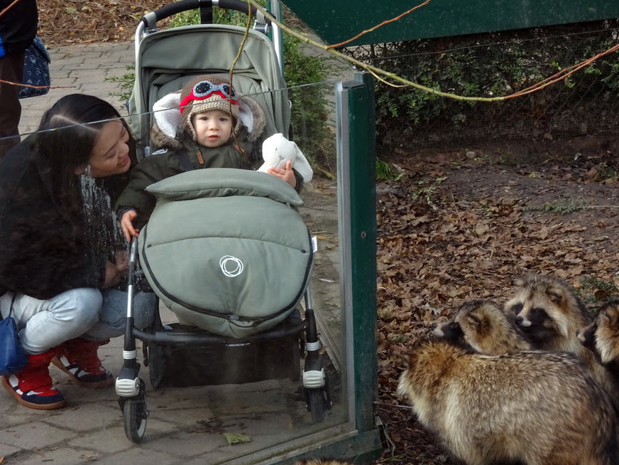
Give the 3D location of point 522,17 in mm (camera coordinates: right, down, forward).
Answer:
(2255, -2270, 8946)

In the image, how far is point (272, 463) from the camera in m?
3.84

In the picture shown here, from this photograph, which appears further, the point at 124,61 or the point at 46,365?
the point at 124,61

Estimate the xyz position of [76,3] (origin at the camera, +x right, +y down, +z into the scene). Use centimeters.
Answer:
(-432, -423, 1583)

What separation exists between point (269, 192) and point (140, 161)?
559 millimetres

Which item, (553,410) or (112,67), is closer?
(553,410)

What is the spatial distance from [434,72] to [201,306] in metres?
6.35

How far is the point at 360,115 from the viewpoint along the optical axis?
373 cm

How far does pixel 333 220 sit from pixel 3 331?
1.51 m

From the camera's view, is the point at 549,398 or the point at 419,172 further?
the point at 419,172

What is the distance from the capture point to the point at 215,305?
3.49 meters

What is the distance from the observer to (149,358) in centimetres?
365

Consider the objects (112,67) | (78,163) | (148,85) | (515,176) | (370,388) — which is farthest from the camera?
(112,67)

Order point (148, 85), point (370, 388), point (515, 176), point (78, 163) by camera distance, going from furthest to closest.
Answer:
point (515, 176) → point (148, 85) → point (370, 388) → point (78, 163)

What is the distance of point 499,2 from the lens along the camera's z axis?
8874 millimetres

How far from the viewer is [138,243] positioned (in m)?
3.50

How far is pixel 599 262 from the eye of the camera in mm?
6610

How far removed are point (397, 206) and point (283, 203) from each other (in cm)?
464

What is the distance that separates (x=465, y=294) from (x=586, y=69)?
386 centimetres

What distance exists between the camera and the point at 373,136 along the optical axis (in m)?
3.81

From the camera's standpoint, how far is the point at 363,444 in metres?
4.12

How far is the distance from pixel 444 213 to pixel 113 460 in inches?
202

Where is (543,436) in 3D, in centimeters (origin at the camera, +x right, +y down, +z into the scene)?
(95, 83, 342)
